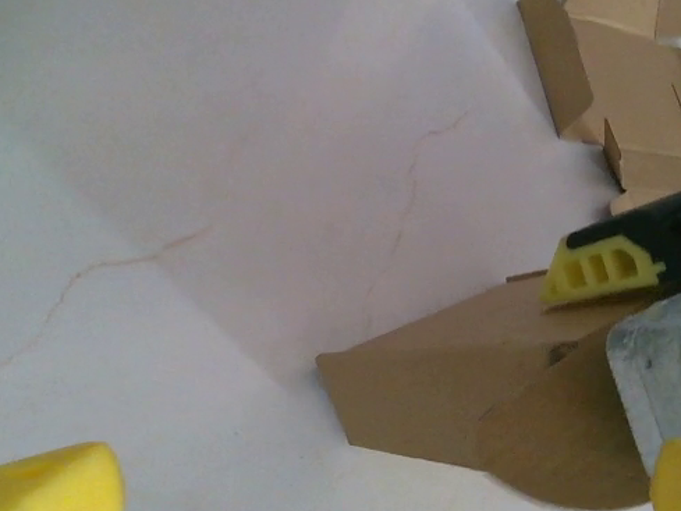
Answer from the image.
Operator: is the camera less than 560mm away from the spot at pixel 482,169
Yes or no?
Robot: Yes
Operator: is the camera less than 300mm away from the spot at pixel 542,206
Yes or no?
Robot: No
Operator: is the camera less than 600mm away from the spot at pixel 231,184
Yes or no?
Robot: Yes
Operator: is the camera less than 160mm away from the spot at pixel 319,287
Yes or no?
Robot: No
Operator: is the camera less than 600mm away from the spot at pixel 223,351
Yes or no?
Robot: Yes
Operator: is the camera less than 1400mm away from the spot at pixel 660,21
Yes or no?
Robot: Yes
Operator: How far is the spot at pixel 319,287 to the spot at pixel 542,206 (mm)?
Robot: 207mm
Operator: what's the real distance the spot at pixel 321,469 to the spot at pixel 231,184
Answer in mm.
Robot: 168mm
